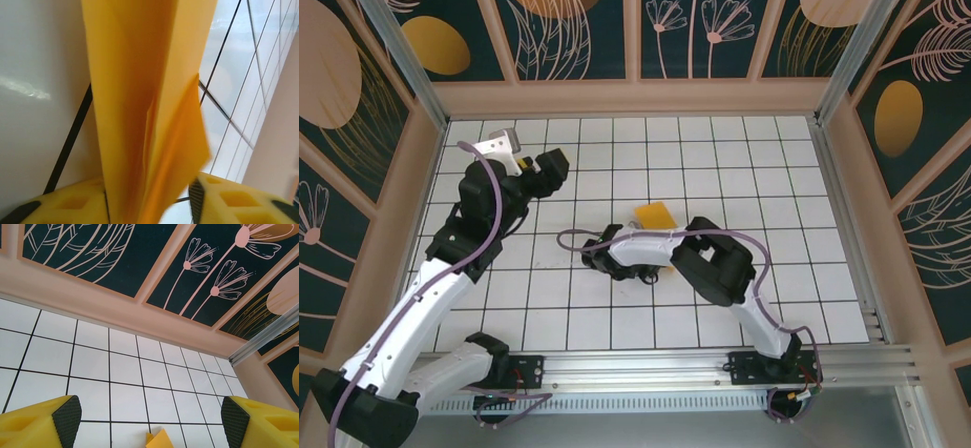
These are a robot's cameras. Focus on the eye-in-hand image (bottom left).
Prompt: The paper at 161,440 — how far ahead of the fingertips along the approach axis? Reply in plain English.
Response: The approach depth from the fingertips to the paper at 161,440 is about 20.6 cm.

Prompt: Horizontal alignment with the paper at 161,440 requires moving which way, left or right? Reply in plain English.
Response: From the hand's current position, the paper at 161,440 is to the right.

